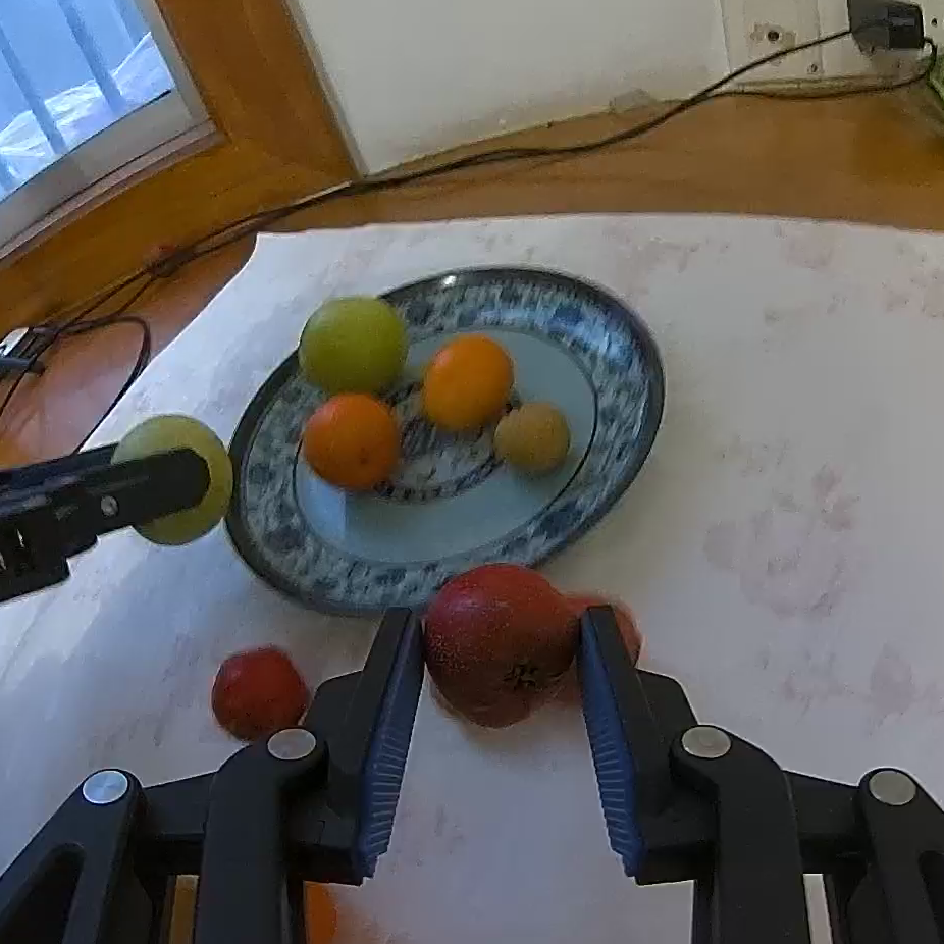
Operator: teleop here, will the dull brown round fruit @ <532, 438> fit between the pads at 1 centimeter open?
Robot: No.
